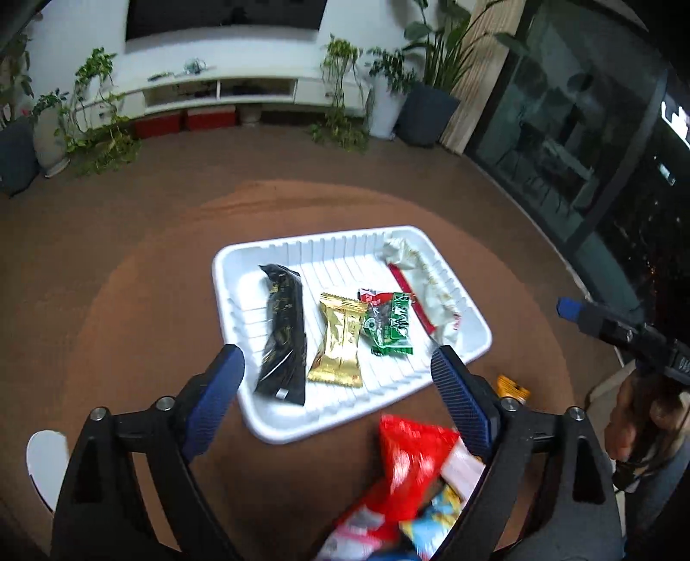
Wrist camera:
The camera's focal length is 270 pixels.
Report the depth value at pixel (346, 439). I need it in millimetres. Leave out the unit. 210
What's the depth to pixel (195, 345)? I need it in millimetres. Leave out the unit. 230
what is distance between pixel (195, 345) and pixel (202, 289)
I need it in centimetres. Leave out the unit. 6.6
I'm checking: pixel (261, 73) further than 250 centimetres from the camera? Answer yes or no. no
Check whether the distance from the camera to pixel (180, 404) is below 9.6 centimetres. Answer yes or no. yes
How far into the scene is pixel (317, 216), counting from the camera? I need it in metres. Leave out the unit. 0.378
